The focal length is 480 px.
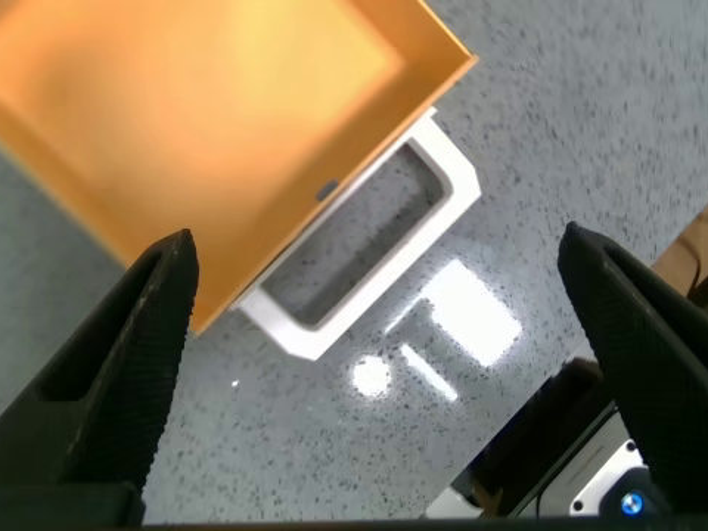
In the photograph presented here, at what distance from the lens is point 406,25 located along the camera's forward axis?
0.26 meters

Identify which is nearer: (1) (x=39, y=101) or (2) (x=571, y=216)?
(1) (x=39, y=101)

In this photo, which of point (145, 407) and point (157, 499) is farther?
point (157, 499)

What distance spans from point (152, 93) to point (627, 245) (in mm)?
312

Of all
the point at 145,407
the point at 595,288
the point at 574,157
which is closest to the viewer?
the point at 145,407

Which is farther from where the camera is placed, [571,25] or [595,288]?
[571,25]

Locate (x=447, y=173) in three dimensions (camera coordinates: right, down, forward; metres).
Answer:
(0.053, -0.052, 0.271)

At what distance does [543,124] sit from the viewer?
12.09 inches

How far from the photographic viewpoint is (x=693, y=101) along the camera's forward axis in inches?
12.61

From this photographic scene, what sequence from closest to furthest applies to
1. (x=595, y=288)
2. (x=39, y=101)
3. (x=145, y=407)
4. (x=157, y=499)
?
(x=145, y=407), (x=595, y=288), (x=39, y=101), (x=157, y=499)

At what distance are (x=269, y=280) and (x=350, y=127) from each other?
4.15 inches

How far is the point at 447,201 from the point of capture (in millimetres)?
271

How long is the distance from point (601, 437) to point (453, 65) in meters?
0.30

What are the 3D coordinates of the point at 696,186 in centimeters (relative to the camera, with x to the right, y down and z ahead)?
(23.0, -5.3, 32.4)

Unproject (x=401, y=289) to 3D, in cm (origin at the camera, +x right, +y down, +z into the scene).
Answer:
(3.0, 1.5, 30.2)

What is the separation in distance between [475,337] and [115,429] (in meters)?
0.26

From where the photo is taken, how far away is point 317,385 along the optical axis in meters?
0.30

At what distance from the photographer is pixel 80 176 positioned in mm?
256

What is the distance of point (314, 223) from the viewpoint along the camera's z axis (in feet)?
0.80

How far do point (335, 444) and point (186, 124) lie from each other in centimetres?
21.4

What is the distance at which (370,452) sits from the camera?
11.99 inches

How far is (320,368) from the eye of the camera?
0.30 metres

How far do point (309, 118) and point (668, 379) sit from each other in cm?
24.2
